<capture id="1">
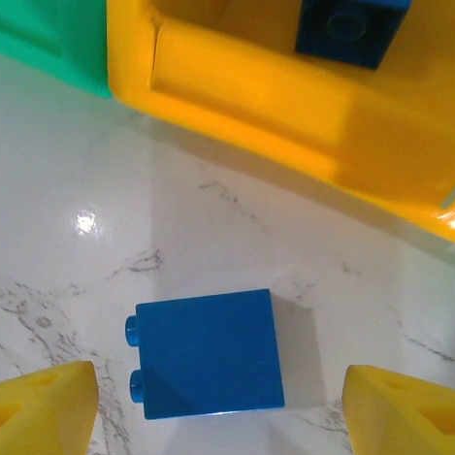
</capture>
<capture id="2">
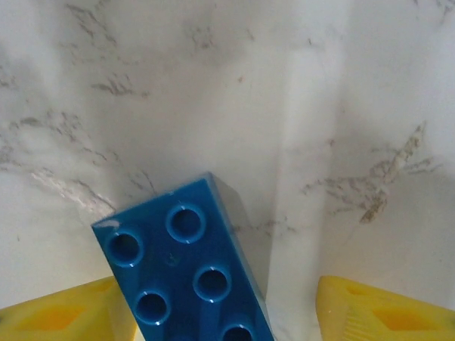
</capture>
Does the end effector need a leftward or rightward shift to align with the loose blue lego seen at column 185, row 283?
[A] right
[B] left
[B]
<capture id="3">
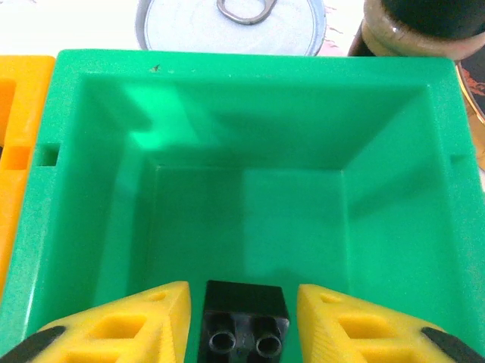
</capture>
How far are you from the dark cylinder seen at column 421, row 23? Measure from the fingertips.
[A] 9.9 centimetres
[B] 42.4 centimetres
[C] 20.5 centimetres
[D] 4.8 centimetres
[A]
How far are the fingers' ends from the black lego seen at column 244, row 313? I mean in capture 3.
1.5 centimetres
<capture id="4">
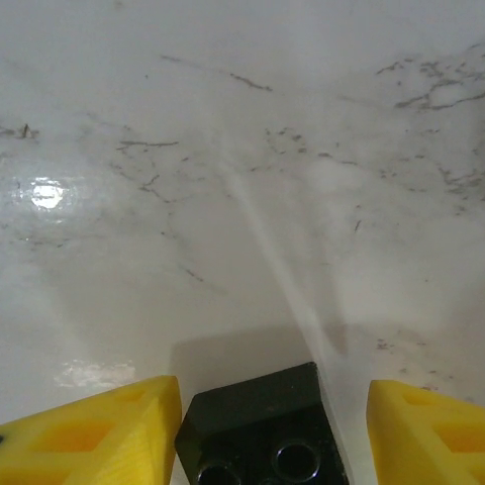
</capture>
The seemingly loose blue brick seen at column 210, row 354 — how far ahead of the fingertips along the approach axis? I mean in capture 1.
1.1 centimetres
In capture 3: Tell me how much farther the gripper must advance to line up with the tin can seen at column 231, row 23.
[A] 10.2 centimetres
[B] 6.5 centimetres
[B]
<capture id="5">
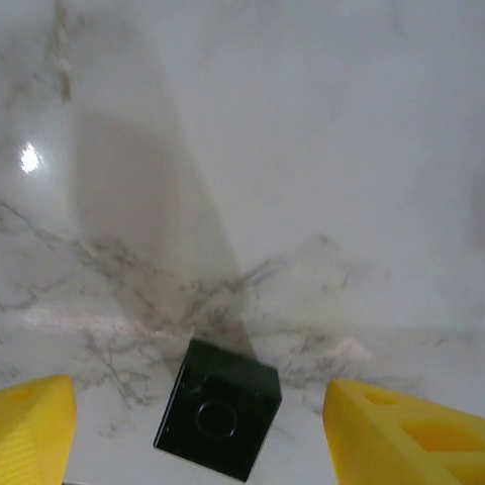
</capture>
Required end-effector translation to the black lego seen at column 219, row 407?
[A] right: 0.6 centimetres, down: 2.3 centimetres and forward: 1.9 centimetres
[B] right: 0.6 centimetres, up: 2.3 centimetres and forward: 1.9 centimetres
[A]
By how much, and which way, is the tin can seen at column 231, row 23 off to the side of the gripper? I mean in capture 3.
left: 0.6 centimetres
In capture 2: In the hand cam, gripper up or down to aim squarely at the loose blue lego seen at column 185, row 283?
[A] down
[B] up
[B]
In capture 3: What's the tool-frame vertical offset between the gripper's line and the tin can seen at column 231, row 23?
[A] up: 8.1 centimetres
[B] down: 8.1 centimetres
[A]
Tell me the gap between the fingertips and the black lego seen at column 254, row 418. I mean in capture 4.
1.4 centimetres
